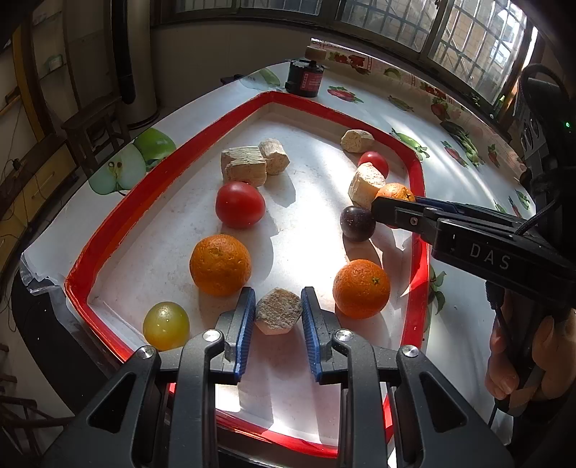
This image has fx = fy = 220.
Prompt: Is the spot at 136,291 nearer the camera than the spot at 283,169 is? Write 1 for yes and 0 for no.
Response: 1

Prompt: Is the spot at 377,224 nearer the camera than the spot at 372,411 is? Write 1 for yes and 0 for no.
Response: 0

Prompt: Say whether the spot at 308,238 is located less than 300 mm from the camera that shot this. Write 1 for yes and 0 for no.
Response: 1

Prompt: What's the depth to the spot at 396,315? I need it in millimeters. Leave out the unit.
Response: 138

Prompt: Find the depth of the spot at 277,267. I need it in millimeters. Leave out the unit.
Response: 146

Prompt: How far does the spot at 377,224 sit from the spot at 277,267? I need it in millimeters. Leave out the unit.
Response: 100

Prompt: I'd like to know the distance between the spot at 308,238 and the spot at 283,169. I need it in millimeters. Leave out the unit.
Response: 70

